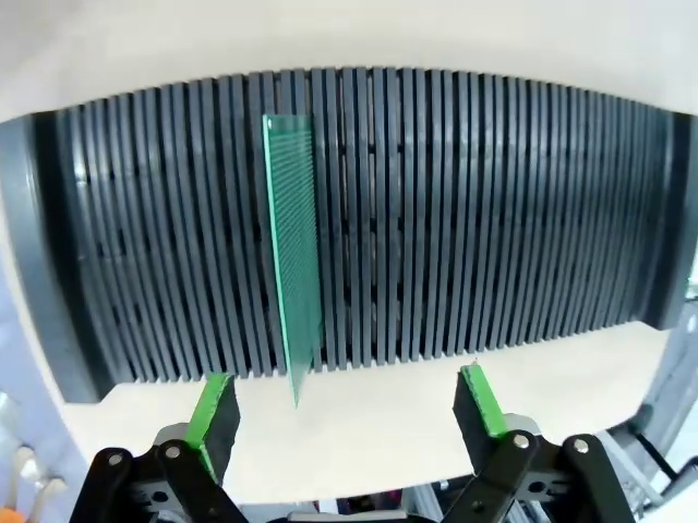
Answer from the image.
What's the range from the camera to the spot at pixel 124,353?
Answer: 21.9 cm
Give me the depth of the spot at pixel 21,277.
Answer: 16.9 cm
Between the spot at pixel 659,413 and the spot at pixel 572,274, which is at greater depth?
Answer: The spot at pixel 659,413
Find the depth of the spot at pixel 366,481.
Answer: 31.9 cm
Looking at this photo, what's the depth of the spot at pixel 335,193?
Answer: 20.7 cm
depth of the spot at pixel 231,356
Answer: 23.1 cm
